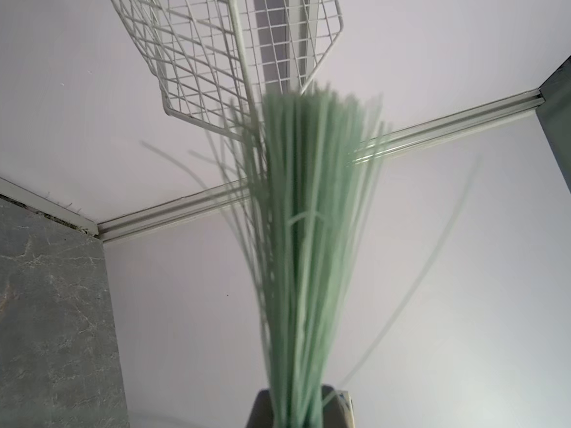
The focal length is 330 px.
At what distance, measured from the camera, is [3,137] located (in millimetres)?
373

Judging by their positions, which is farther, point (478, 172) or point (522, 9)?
point (478, 172)

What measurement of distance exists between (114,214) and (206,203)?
17.4 cm

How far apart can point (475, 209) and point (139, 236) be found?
680 mm

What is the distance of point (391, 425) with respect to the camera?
1.859 ft

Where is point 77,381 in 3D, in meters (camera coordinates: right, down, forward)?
(-0.275, 0.207, 0.432)

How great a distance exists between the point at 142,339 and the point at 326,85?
52.7 cm

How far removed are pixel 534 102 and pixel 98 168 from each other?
0.840 metres

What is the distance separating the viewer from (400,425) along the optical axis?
567 millimetres

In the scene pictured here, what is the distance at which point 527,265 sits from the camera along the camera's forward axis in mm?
638

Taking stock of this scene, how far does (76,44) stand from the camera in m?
0.313

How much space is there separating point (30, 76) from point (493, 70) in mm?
669

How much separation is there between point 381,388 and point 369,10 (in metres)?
0.553

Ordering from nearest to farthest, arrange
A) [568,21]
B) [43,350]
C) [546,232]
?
[43,350]
[568,21]
[546,232]

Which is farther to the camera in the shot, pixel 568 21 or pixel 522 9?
pixel 568 21

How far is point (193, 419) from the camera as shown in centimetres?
58.2

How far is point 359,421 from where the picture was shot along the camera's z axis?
567mm

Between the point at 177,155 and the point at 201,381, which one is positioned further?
the point at 201,381

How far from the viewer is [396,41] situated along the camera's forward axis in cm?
43.2

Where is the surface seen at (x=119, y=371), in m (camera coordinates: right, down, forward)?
(-0.272, 0.242, 0.534)

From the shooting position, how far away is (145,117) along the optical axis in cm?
42.4

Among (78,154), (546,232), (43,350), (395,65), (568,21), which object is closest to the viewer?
(43,350)

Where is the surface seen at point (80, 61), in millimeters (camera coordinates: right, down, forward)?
(-202, -140, 328)
